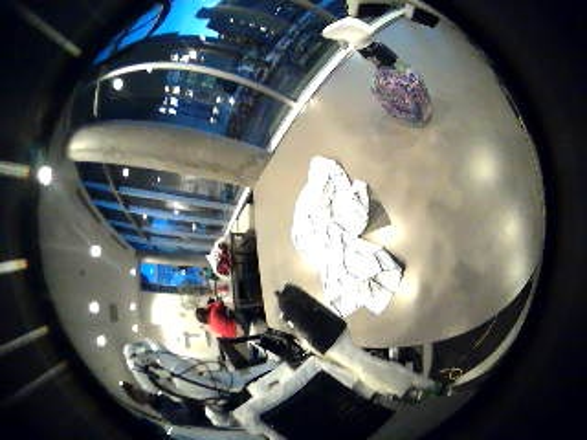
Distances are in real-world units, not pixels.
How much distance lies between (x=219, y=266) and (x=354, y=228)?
1.676 meters

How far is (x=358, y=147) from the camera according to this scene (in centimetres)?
33.6

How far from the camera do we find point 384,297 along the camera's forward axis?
22.7 centimetres

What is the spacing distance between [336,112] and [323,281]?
55.9 cm

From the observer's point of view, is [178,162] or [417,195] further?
[178,162]

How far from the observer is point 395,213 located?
0.248 meters

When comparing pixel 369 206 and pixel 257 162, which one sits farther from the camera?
pixel 257 162

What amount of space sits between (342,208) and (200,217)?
13.873ft

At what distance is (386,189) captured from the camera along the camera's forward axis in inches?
10.60

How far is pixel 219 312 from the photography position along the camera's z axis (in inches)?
61.01

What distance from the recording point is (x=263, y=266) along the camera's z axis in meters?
0.737

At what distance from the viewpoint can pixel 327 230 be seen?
349 millimetres

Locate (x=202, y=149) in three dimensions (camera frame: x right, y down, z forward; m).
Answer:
(-1.007, -0.755, 1.282)

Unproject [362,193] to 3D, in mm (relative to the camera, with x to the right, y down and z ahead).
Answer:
(160, -54, 297)

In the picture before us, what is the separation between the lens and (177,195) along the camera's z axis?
2.600 metres

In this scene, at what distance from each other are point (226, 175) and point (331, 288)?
66.91 inches

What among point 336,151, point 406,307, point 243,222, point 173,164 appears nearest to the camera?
point 406,307

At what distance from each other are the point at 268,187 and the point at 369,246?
2.195 ft

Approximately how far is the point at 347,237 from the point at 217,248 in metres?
1.753

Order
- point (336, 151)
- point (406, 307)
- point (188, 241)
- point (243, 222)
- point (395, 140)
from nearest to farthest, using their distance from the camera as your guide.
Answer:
point (406, 307)
point (395, 140)
point (336, 151)
point (243, 222)
point (188, 241)

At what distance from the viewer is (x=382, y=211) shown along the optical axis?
0.894 ft

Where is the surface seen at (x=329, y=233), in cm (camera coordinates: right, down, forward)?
(9.4, 4.4, 34.7)
